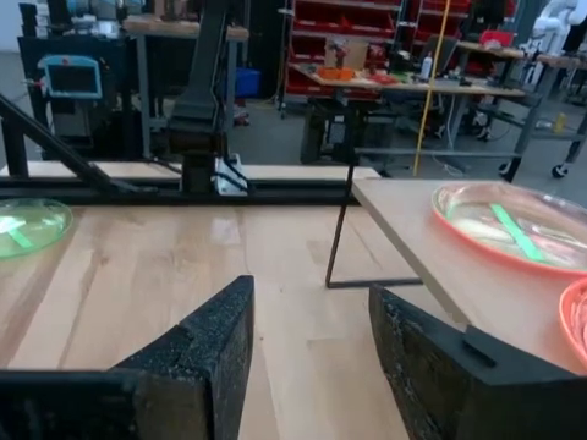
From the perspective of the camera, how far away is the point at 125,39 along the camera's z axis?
2.190 m

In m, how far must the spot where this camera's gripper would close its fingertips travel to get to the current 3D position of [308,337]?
0.317

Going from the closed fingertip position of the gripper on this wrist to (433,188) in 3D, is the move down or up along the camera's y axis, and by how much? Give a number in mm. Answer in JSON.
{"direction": "up", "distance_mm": 52}

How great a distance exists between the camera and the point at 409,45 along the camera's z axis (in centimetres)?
349.9

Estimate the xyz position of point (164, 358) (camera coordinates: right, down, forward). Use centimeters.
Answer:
(-2.0, 2.2, 6.0)

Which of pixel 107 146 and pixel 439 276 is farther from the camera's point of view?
pixel 107 146

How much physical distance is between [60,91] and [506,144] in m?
3.695

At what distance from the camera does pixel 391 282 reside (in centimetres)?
50.9

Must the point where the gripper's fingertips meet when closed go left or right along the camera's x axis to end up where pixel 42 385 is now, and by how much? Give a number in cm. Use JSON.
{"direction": "left", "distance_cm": 2.6}

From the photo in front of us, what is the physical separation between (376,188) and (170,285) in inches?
10.13

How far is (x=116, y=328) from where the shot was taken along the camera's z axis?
0.385 m

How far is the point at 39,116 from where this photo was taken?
7.198 ft

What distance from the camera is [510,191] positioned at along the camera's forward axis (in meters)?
0.410

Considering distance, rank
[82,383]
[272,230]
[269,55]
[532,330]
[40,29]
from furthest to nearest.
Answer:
[269,55] → [40,29] → [272,230] → [532,330] → [82,383]

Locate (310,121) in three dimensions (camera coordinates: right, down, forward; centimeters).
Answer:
(11.9, -74.2, 297.8)

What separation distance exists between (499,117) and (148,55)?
2.923m

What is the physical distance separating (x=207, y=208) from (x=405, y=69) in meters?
3.032

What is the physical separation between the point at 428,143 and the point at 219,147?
10.689 feet

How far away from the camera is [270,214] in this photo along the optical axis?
2.074 ft

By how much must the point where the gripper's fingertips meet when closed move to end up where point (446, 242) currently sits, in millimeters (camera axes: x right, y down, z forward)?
(120, 0, 216)

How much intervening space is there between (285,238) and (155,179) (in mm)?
260

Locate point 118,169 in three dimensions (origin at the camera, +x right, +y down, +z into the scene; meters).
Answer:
(-0.326, -0.094, 0.706)

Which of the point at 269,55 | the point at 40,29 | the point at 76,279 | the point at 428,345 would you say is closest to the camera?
the point at 428,345

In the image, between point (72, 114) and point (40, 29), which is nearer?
point (40, 29)

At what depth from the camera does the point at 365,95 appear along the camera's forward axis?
298.4 centimetres

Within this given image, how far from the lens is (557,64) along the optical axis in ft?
9.678

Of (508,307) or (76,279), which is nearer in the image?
(508,307)
